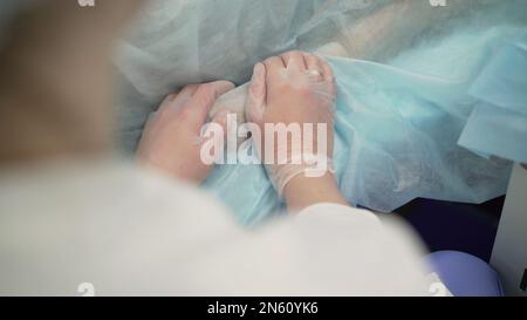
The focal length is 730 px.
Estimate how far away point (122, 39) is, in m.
0.748
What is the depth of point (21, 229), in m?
0.730
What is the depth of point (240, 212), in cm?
78.4
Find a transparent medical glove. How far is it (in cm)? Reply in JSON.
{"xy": [293, 116], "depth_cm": 83.0}
